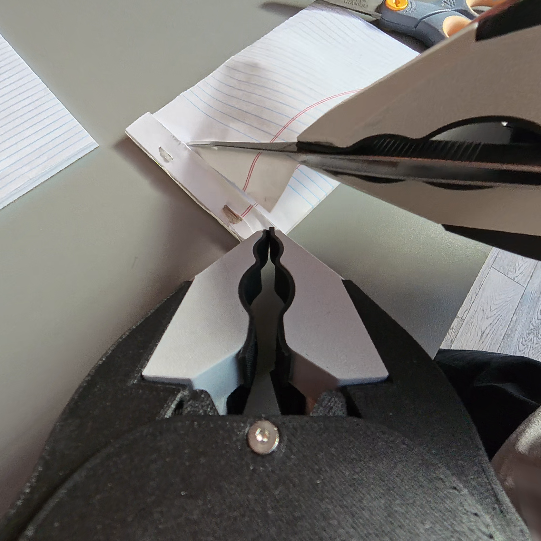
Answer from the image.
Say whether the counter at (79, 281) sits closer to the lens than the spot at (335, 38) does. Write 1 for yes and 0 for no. 1
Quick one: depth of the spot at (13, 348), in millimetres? The depth is 142 millimetres.
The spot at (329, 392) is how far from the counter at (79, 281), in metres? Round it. roughly 0.15 metres
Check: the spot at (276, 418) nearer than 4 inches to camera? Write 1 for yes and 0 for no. 1
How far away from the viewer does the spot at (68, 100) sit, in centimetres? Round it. Roughly 18 centimetres.
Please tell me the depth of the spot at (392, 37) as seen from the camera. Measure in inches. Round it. 8 inches from the camera.
